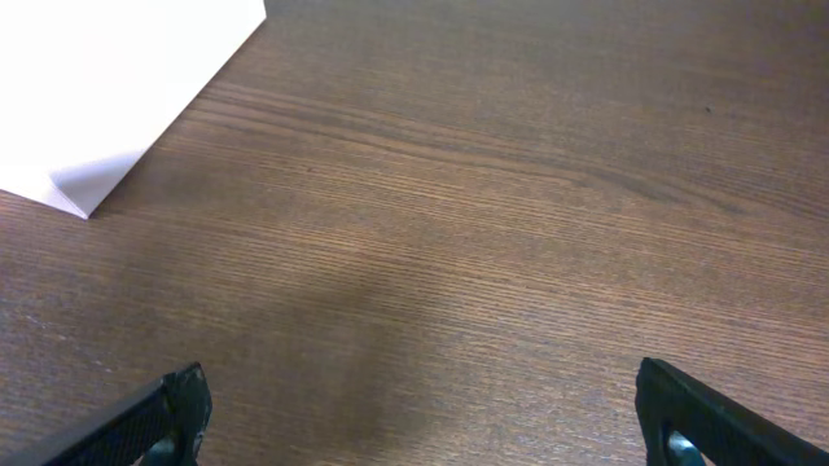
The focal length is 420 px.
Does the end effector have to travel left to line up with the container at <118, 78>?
yes

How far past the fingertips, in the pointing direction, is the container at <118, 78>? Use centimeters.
13.6

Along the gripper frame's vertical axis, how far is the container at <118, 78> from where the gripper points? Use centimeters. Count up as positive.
5.5

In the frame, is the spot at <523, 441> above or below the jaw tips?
below

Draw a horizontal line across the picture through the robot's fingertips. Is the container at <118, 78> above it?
yes

